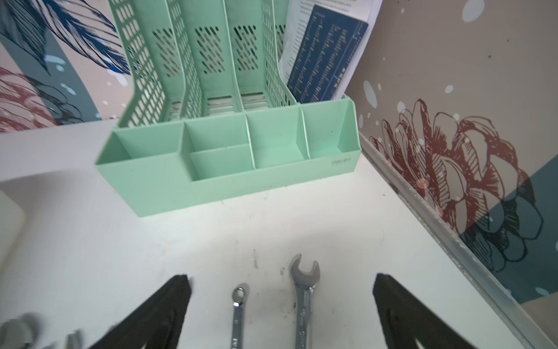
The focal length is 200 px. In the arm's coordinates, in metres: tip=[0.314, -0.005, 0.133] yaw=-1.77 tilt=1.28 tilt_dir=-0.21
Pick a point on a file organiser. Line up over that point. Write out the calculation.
File organiser: pixel (229, 187)
Where the gripper would land: (275, 336)
Error right in the image ≈ -0.066 m
Error up in the image ≈ 0.149 m
Image right, in the arm's axes = (cos(yaw), sin(yaw)) = (cos(-1.77), sin(-1.77)) = (-0.198, -0.980)
Image up, in the arm's axes = (-sin(yaw), cos(yaw)) = (0.980, -0.198)
Move = error right × image right + error up × image up = -0.066 × (-0.198, -0.980) + 0.149 × (0.980, -0.198) = (0.159, 0.035) m
New position = tip + move = (0.314, -0.005) + (0.159, 0.035) = (0.473, 0.030) m
Length of the move = √(0.159² + 0.035²) = 0.163 m
Already lined up (within 0.02 m)? 0.163 ≥ 0.02, so no
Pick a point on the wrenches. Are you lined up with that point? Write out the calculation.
Wrenches: pixel (303, 299)
Where the gripper would land: (275, 336)
Error right in the image ≈ 0.028 m
Error up in the image ≈ 0.027 m
Image right, in the arm's axes = (cos(yaw), sin(yaw)) = (cos(-1.77), sin(-1.77)) = (-0.198, -0.980)
Image up, in the arm's axes = (-sin(yaw), cos(yaw)) = (0.980, -0.198)
Move = error right × image right + error up × image up = 0.028 × (-0.198, -0.980) + 0.027 × (0.980, -0.198) = (0.021, -0.033) m
New position = tip + move = (0.314, -0.005) + (0.021, -0.033) = (0.335, -0.038) m
Length of the move = √(0.021² + (-0.033)²) = 0.039 m
Lined up (within 0.02 m)? 0.039 ≥ 0.02, so no
